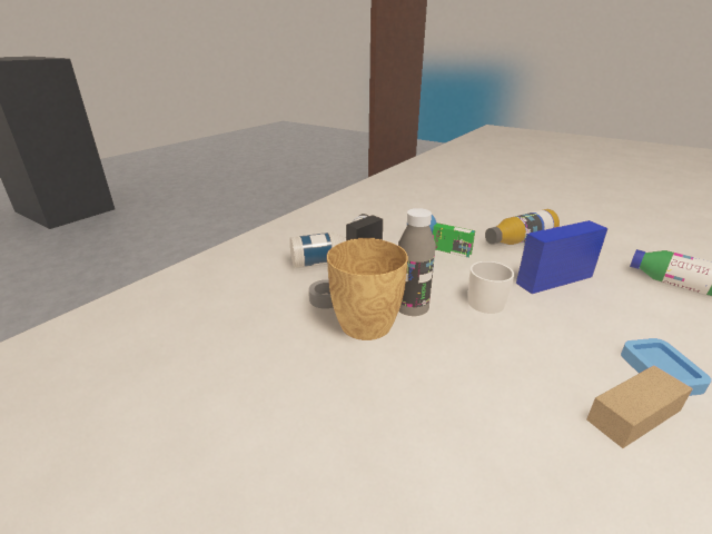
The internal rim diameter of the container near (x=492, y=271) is 5.4 cm.
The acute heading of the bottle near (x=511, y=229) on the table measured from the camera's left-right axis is 27°.
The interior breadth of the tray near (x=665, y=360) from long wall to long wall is 4.0 cm.
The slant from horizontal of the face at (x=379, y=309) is 83°.
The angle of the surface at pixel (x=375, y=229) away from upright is 0°.
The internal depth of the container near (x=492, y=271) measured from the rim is 5.1 cm.
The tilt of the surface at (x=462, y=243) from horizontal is 90°.
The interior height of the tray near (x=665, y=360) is 0.8 cm.
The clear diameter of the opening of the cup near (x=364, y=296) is 9.6 cm.
